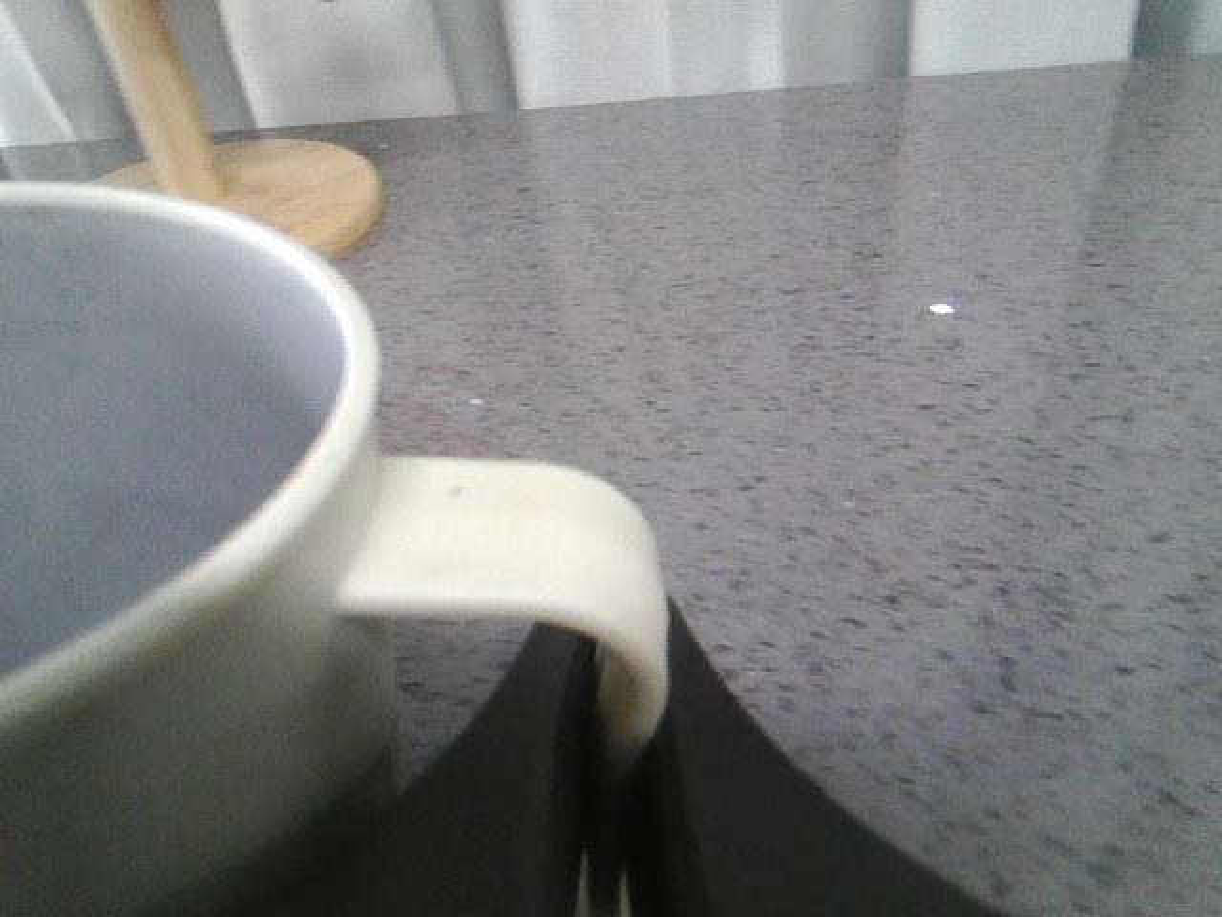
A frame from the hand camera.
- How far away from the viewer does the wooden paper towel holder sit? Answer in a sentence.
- The depth is 0.352 metres.
